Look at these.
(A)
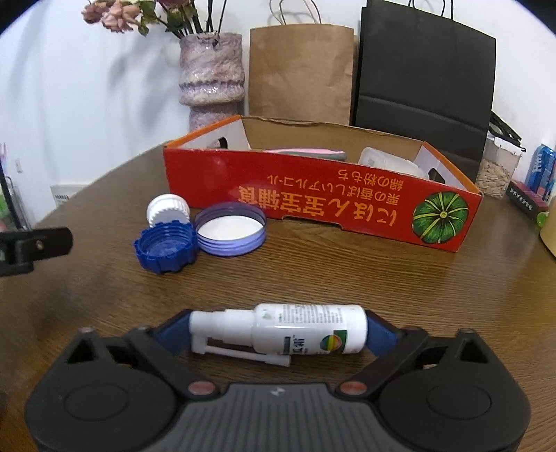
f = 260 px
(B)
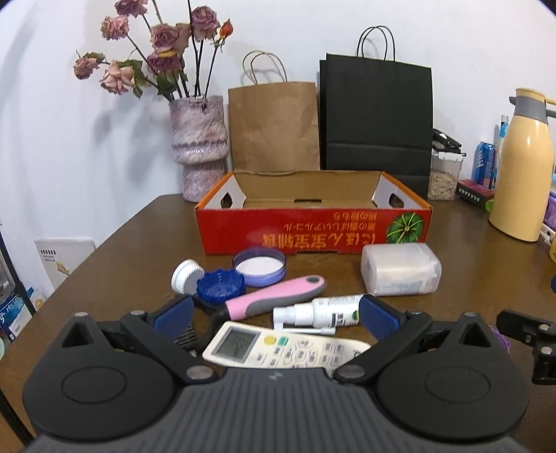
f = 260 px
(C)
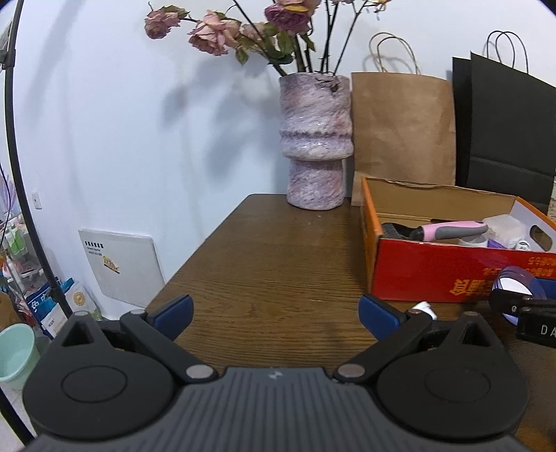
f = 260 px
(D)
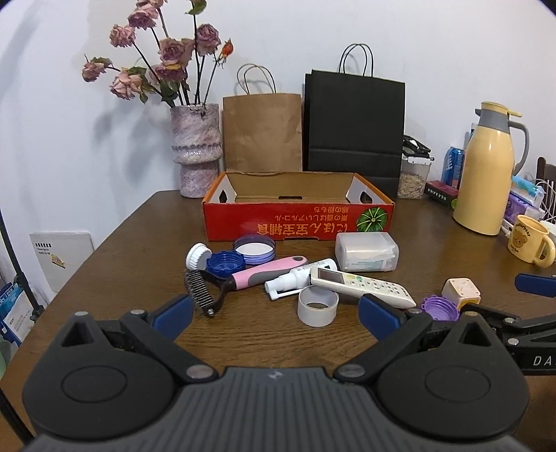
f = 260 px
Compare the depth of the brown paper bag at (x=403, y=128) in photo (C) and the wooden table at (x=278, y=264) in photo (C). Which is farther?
The brown paper bag.
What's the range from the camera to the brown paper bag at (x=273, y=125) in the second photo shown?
Around 0.556 m.
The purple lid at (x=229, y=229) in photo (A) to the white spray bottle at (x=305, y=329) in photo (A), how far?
roughly 0.140 m
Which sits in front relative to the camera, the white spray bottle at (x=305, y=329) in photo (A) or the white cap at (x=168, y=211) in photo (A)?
The white spray bottle sits closer.
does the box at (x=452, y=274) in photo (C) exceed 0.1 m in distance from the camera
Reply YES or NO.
YES
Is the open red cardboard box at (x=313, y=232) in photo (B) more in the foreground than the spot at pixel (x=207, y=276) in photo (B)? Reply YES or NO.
NO
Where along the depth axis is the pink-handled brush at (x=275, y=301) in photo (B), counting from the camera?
Close to 0.249 m.
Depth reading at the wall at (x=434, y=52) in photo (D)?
I'd estimate 0.574 m.
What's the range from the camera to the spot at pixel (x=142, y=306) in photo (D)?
I'd say 0.294 m.
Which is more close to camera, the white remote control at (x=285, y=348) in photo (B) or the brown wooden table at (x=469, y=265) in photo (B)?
The white remote control is closer.
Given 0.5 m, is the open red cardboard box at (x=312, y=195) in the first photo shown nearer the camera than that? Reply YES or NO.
YES
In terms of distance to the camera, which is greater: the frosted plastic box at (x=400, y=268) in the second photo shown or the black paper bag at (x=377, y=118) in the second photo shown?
It would be the black paper bag.
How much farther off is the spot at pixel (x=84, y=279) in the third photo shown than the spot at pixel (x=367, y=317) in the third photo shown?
About 0.861 m further away.
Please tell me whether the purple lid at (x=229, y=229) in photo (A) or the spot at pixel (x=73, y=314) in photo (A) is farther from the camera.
It would be the purple lid at (x=229, y=229) in photo (A).
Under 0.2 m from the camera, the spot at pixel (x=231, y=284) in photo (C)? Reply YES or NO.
NO
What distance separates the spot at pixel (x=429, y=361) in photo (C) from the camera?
The camera is 0.057 m from the spot at pixel (x=429, y=361) in photo (C).
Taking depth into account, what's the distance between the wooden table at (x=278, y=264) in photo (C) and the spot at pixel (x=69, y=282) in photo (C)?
Roughly 1.276 m.
